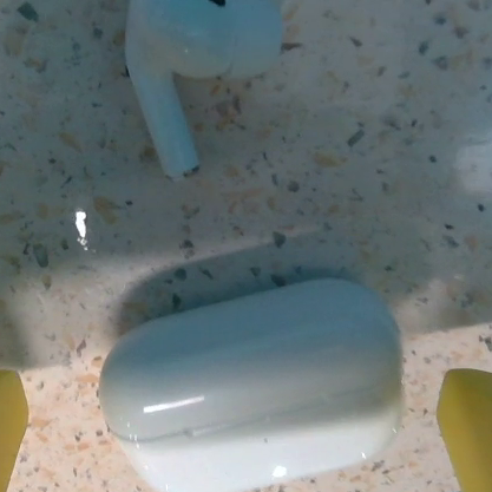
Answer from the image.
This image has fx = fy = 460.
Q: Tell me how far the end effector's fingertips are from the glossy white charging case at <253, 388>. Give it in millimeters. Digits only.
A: 10
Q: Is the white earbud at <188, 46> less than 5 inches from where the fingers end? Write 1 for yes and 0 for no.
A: 1
